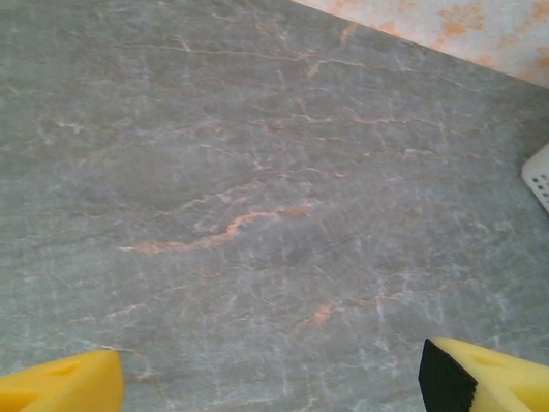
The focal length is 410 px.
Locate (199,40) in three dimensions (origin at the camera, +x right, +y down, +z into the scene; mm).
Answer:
(-78, -170, 417)

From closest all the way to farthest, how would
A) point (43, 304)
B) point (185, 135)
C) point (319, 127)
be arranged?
point (43, 304) < point (185, 135) < point (319, 127)

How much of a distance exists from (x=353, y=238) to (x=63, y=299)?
0.861ft

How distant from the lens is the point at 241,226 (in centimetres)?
37.3

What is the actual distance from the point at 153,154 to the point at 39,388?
1.026 feet

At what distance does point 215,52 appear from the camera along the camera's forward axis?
418mm

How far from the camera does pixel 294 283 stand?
14.65 inches

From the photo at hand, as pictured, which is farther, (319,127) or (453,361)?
(319,127)

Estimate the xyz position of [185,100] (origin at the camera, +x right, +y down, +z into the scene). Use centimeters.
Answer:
(-8.6, -10.2, 39.3)

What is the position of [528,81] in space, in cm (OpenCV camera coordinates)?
(34.1, -16.7, 55.0)

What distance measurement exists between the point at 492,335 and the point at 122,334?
1.183 feet

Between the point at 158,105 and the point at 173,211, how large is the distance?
10.6cm

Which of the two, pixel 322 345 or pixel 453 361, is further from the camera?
pixel 322 345

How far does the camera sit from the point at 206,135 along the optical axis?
1.275 feet

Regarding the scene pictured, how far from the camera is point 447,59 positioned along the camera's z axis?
516 mm

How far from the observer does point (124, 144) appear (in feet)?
1.189

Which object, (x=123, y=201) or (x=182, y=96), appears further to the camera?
(x=182, y=96)

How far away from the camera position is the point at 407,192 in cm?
43.9

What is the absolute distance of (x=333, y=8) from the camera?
484mm

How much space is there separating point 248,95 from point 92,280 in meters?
0.229

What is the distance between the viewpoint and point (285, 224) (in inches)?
15.21

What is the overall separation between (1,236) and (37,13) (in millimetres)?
213

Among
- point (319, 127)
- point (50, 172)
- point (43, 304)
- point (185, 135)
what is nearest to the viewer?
point (43, 304)
